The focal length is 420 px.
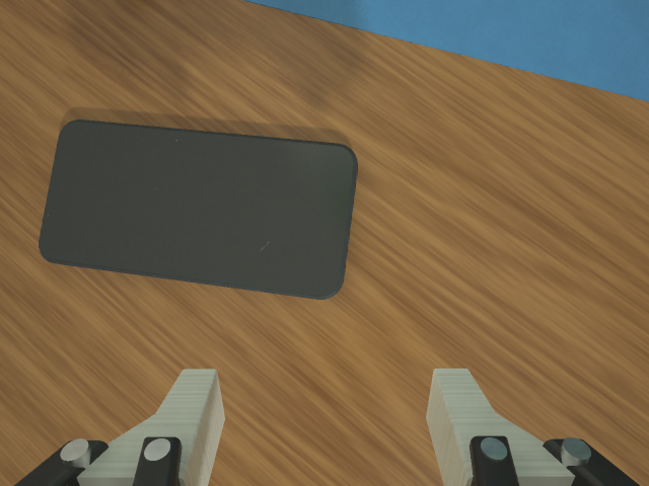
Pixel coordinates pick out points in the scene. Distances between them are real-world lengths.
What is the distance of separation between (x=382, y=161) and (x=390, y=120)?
0.80 inches

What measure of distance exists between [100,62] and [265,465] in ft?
0.720

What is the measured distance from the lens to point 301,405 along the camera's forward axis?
7.57 inches

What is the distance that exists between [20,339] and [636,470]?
290 millimetres

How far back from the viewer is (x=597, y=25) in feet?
0.639

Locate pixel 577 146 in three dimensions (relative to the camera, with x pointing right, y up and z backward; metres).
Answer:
(0.116, 0.044, -0.191)

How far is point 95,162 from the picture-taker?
20.6 centimetres

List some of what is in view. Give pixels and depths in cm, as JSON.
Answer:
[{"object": "phone", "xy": [201, 207], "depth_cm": 19.8}]

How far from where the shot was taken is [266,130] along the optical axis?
207mm

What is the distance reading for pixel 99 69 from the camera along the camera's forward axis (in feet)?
0.721

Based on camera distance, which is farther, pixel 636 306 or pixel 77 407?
pixel 77 407

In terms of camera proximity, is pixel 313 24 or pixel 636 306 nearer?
pixel 636 306

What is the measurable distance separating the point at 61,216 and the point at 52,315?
5.0 cm

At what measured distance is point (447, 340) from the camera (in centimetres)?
18.8

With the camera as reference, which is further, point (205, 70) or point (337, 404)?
point (205, 70)

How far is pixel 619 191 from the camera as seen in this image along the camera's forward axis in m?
0.187

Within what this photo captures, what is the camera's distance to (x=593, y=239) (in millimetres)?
186

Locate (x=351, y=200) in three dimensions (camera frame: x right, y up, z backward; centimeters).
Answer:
(1.2, 1.9, -19.2)
